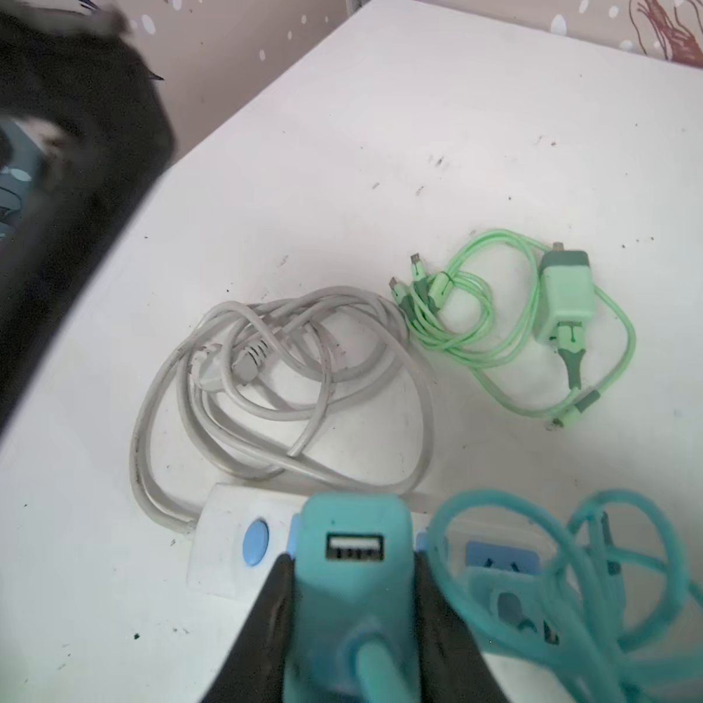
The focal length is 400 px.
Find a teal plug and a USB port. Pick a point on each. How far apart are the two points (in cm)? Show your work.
Teal plug: at (352, 650), depth ≈ 7.8 cm
USB port: at (349, 548), depth ≈ 8.6 cm
Difference in the image plane ≈ 1.5 cm
Depth difference = 8.6 − 7.8 = 0.8 cm
Distance = √(difference in the image plane² + depth difference²) = √(1.5² + 0.8²) = 1.7 cm
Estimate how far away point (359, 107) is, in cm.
41.1
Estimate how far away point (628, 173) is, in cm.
32.1
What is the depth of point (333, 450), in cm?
25.4
